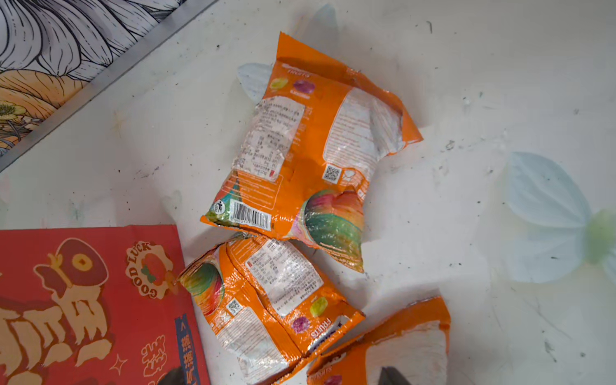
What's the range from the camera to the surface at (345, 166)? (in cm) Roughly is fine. 20
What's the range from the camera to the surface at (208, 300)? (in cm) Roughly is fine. 24
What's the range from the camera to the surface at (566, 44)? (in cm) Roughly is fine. 20
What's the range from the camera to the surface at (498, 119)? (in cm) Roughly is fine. 21
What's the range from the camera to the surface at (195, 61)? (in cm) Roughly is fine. 31
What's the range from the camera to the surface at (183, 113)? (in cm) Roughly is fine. 31
